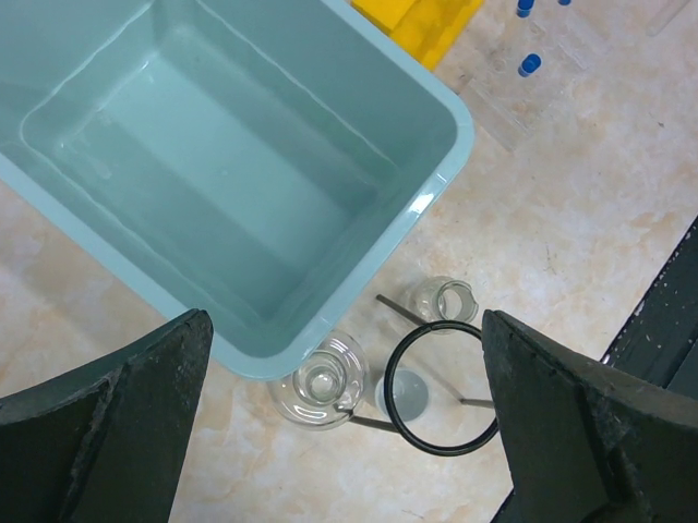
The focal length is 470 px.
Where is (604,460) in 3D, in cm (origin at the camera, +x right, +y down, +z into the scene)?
(4.3, 3.3, 7.9)

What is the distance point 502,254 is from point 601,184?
0.129 m

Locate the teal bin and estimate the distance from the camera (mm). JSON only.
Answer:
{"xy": [203, 163], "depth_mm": 406}

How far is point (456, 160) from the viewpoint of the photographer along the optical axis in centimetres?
28.7

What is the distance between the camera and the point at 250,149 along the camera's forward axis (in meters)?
0.413

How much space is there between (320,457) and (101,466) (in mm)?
334

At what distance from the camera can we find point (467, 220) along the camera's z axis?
43.8 centimetres

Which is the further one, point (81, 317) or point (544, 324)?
point (544, 324)

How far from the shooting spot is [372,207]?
418mm

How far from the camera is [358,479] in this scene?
39.3cm

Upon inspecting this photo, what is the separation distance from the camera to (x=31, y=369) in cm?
36.8

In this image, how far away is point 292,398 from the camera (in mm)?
341

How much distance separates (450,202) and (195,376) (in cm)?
34.5

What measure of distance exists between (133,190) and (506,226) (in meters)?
0.334

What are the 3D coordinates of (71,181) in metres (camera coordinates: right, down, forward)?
(-0.218, -0.063, 0.365)

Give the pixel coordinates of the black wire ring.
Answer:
(398,409)

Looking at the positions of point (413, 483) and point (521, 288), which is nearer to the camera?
point (413, 483)

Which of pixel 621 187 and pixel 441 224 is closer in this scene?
pixel 441 224

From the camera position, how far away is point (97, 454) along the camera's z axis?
0.082 metres
